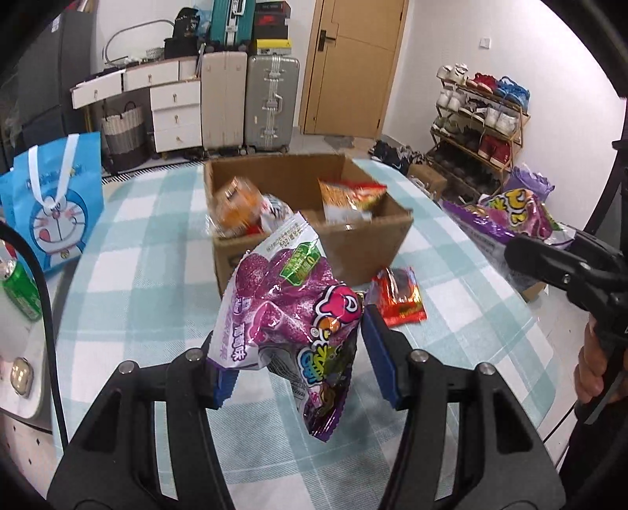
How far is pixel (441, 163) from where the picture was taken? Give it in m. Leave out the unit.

1.9

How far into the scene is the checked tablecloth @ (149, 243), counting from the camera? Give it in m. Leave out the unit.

0.4

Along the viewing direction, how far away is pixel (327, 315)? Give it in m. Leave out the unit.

0.1

